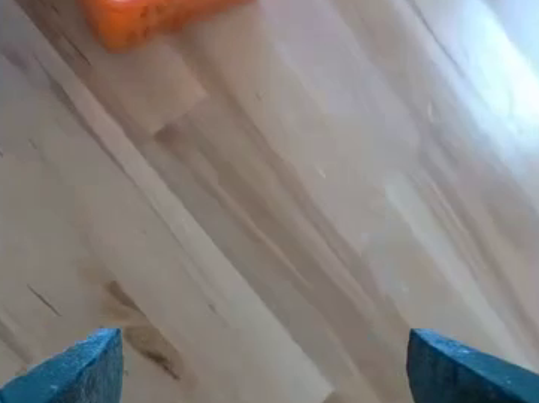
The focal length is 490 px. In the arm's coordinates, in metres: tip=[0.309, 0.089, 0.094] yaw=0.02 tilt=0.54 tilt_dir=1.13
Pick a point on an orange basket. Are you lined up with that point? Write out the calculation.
Orange basket: at (130, 17)
Where the gripper would land: (186, 336)
Offset right in the picture: about -0.030 m
Offset up in the picture: about 0.115 m
Picture right, in the arm's axes = (cos(yaw), sin(yaw)) = (cos(0.02), sin(0.02)) = (1.000, 0.020)
Picture up, in the arm's axes = (-sin(yaw), cos(yaw)) = (-0.020, 1.000)
Move = offset right * picture right + offset up * picture up = -0.030 * (1.000, 0.020) + 0.115 * (-0.020, 1.000) = (-0.032, 0.114) m
New position = tip + move = (0.309, 0.089) + (-0.032, 0.114) = (0.277, 0.203) m
Length of the move = sqrt((-0.032)^2 + 0.114^2) = 0.118 m
Lined up (within 0.02 m)? 0.118 >= 0.02, so no
